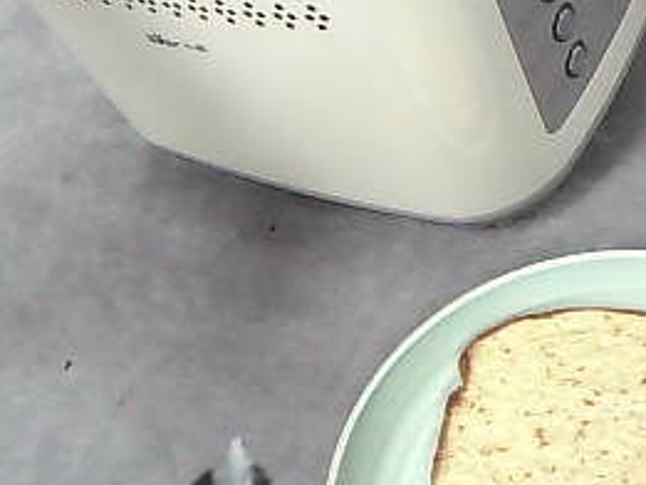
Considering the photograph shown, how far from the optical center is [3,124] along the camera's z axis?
26.18 inches

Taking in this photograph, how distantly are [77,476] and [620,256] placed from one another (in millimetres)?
254

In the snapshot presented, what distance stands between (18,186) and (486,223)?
281 mm

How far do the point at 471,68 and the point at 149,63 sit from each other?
14.9cm

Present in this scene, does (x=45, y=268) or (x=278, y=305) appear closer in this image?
(x=278, y=305)

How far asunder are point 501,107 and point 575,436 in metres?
0.124

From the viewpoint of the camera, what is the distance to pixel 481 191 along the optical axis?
0.461m

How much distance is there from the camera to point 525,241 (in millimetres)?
482

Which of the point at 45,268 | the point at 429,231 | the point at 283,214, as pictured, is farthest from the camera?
the point at 45,268

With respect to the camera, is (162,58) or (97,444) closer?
(162,58)

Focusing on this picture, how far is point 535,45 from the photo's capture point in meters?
0.421

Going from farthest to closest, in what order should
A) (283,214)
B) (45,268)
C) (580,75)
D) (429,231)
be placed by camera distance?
(45,268) → (283,214) → (429,231) → (580,75)

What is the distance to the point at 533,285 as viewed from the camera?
0.444 meters

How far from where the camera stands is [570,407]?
412mm

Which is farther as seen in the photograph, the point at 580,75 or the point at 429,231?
the point at 429,231

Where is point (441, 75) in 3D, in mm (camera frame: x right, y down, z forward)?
(42, -59, 402)

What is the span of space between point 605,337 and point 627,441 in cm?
4.3

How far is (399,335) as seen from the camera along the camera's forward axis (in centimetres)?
47.6

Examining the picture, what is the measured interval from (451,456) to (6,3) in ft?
1.553

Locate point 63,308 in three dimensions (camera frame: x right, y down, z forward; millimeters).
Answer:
(-133, 33, 561)

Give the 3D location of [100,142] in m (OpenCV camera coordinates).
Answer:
(-0.125, -0.057, 0.621)

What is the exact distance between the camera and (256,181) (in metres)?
0.555

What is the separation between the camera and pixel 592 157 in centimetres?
49.6
